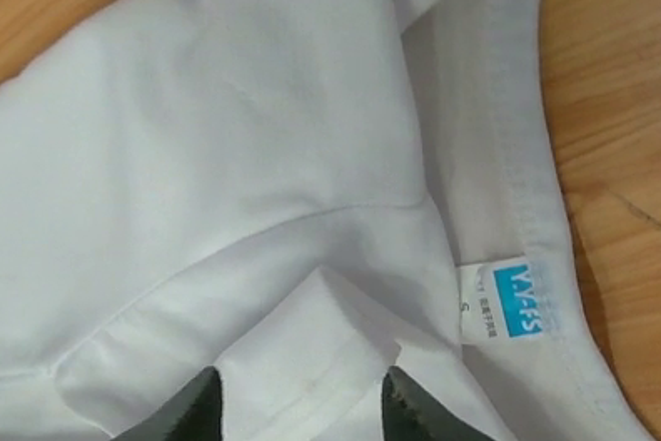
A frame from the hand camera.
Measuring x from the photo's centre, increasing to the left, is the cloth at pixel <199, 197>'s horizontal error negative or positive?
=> Positive.
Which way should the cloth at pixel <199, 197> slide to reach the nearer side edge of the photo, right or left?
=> Left.
